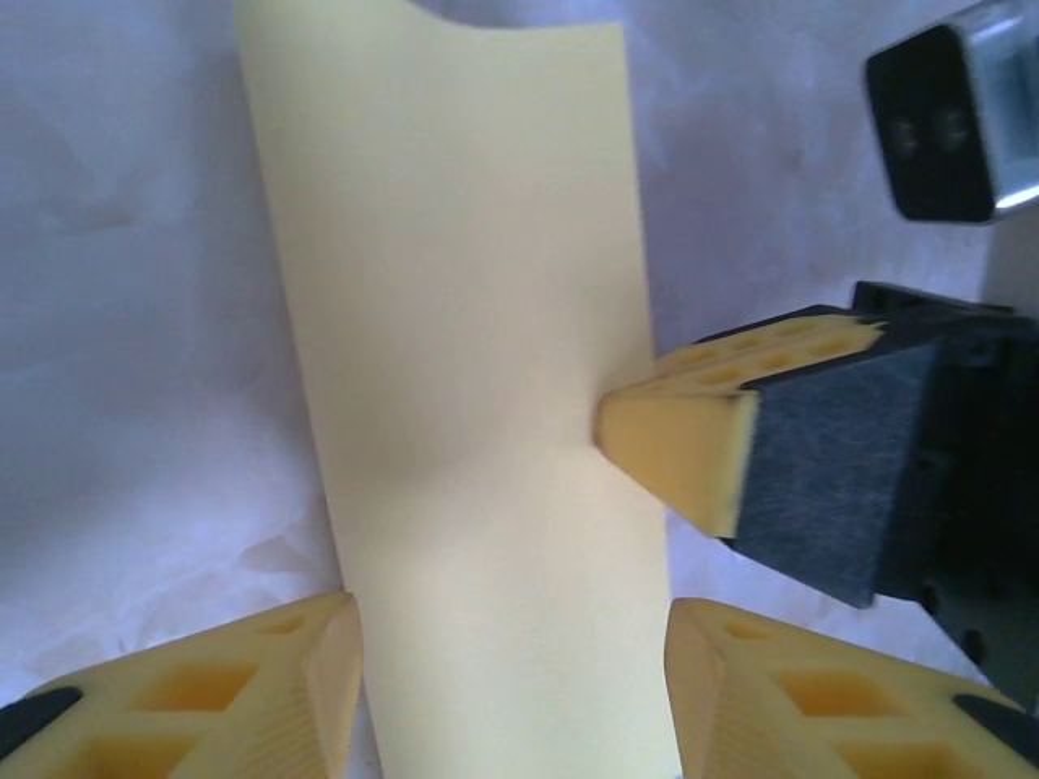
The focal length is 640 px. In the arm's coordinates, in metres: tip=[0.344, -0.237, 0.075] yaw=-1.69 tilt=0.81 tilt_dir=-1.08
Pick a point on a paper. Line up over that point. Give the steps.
Paper: at (448, 166)
Going straight down, the gripper lands at: (338, 547)
Gap right in the picture ≈ 0.020 m
Gap up in the picture ≈ 0.083 m
Picture right, in the arm's axes = (cos(yaw), sin(yaw)) = (cos(-1.69), sin(-1.69)) = (-0.119, -0.993)
Picture up, in the arm's axes = (-sin(yaw), cos(yaw)) = (0.993, -0.119)
Move = gap right * picture right + gap up * picture up = 0.020 * (-0.119, -0.993) + 0.083 * (0.993, -0.119) = (0.080, -0.030) m
Target = tip + move = (0.344, -0.237) + (0.080, -0.030) = (0.424, -0.267) m
Distance to move = sqrt(0.080^2 + (-0.030)^2) = 0.085 m
Already lined up (within 0.02 m)? 0.085 >= 0.02, so no
